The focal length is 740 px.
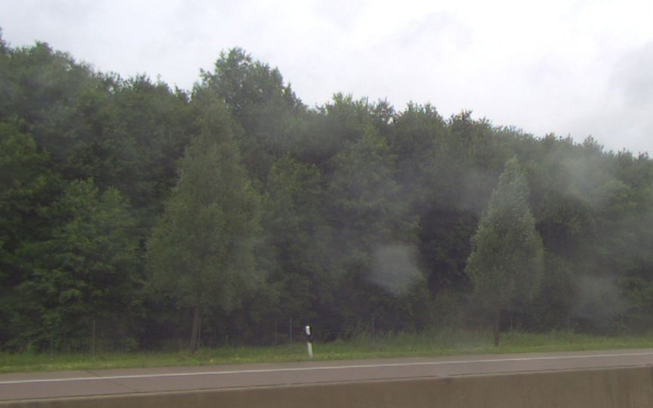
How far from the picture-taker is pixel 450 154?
51693mm

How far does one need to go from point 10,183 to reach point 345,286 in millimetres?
20309

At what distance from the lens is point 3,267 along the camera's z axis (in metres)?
40.1

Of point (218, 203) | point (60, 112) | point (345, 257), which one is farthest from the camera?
point (345, 257)

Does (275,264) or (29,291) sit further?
(275,264)

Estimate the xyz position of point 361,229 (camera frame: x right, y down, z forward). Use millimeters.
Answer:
(2314, 1569, 48099)

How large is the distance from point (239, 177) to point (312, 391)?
1081 inches

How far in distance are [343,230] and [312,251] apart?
328 cm

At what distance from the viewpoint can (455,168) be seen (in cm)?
5167

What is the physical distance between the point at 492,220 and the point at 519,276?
3343 mm

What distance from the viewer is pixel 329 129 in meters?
53.0

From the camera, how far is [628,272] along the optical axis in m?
55.9

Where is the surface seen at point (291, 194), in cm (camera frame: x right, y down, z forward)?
(-210, -53, 4715)

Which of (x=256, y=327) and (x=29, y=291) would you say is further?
(x=256, y=327)

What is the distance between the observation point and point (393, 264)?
4689 cm

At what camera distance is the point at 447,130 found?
2111 inches

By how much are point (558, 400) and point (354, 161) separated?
42.9 meters

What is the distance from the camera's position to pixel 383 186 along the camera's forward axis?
4956 centimetres

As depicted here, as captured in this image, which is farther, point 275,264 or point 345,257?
point 345,257

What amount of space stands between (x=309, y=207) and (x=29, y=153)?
52.2ft

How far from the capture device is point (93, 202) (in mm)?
38853

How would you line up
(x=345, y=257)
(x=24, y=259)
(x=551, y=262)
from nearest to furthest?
(x=24, y=259), (x=345, y=257), (x=551, y=262)

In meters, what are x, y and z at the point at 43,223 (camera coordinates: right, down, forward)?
(-14.43, 1.04, 39.69)
